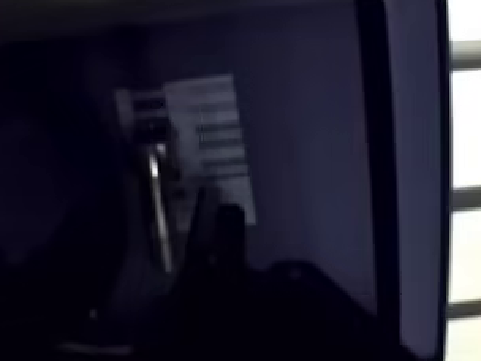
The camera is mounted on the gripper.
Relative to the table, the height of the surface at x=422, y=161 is three centimetres.
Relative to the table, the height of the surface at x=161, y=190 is two centimetres.
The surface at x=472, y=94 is zero centimetres above the table.
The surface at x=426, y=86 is three centimetres above the table.
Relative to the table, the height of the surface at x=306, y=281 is seven centimetres.
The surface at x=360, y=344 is nine centimetres above the table.
